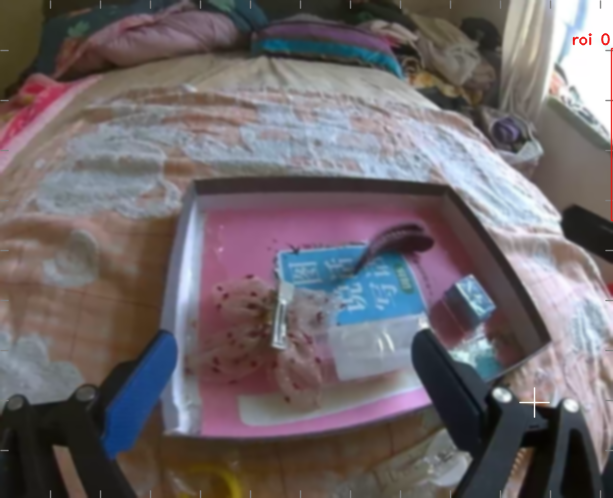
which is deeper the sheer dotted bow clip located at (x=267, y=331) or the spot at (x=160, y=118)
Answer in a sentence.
Comparing how far the sheer dotted bow clip located at (x=267, y=331) and the spot at (x=160, y=118) are from the camera, the farther is the spot at (x=160, y=118).
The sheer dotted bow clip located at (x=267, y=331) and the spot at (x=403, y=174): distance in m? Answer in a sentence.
The segment joining the sheer dotted bow clip located at (x=267, y=331) and the spot at (x=403, y=174) has a length of 0.324 metres.
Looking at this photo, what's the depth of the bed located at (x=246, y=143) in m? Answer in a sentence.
The z-distance from the camera to the bed located at (x=246, y=143) is 0.392 metres.
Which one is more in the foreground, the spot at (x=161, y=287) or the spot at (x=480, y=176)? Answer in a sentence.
For the spot at (x=161, y=287) versus the spot at (x=480, y=176), closer to the camera is the spot at (x=161, y=287).
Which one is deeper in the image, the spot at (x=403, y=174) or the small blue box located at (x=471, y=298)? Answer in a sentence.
Seen from the camera, of the small blue box located at (x=471, y=298) and the spot at (x=403, y=174) the further one is the spot at (x=403, y=174).
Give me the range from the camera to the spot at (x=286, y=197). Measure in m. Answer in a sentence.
Looking through the camera, the spot at (x=286, y=197) is about 0.294 metres away.
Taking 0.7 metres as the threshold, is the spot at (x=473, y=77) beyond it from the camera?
Yep
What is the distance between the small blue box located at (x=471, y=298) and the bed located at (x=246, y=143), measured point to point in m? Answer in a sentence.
The actual distance between the small blue box located at (x=471, y=298) and the bed located at (x=246, y=143) is close to 0.346 metres.
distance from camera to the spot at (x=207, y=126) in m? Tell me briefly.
The depth of the spot at (x=207, y=126) is 0.413 metres.
